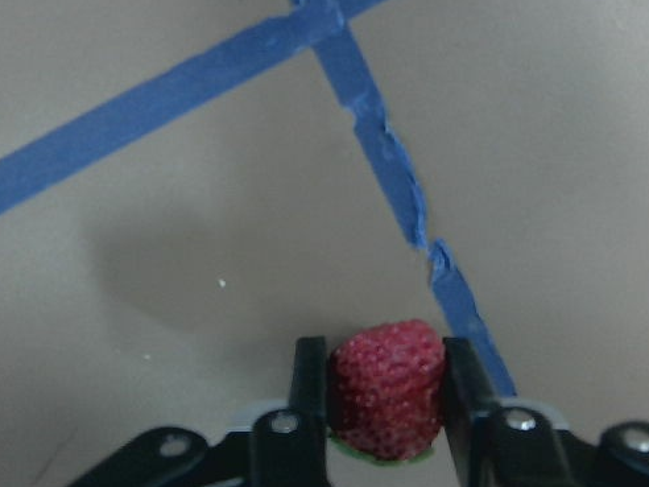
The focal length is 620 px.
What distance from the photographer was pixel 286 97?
0.463ft

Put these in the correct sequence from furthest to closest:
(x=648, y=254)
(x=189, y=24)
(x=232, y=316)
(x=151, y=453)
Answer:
(x=648, y=254)
(x=232, y=316)
(x=189, y=24)
(x=151, y=453)

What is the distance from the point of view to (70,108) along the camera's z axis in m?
0.131

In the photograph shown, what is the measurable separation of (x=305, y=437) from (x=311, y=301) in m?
0.049

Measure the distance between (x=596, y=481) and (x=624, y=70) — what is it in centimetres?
10.8

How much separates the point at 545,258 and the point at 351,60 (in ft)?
0.254

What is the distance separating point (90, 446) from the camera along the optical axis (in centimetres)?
15.3

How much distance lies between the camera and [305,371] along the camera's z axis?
13.7 cm

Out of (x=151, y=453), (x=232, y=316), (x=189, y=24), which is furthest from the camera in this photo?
(x=232, y=316)

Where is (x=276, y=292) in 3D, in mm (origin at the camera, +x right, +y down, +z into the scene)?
(-12, 12, 153)

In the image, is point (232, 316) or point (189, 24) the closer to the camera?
point (189, 24)

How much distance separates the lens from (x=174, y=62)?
134 millimetres

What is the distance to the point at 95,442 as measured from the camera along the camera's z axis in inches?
6.02

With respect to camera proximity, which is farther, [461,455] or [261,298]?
[261,298]

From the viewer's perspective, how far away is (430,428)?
144 mm

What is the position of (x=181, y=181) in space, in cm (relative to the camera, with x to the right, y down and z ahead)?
(-3.2, -1.4, 14.1)

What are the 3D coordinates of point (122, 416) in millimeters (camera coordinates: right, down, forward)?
(-49, 42, 153)

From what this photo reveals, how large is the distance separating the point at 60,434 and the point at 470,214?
4.52 inches

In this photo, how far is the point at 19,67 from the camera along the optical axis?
127mm

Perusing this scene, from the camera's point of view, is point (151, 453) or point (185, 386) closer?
point (151, 453)

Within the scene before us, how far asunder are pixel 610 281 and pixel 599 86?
0.057 meters

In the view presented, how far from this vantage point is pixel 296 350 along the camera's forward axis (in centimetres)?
15.0
